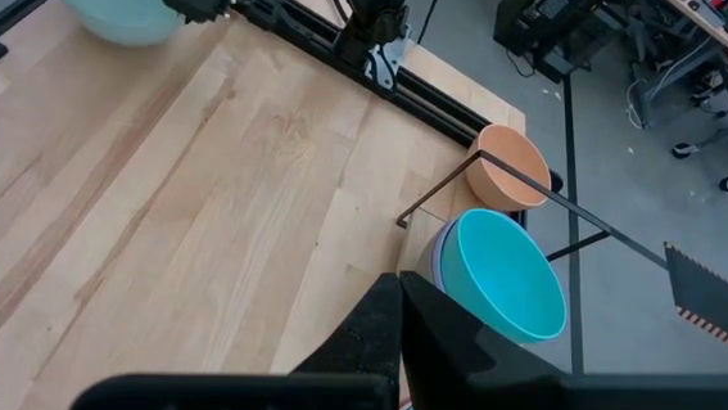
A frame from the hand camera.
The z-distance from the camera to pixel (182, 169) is 0.487 metres.
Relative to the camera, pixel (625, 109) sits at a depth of 3.194 metres.
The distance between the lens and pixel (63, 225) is 0.404 metres.
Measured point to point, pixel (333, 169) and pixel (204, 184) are 0.177 metres apart.
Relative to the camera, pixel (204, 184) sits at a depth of 0.491 metres.
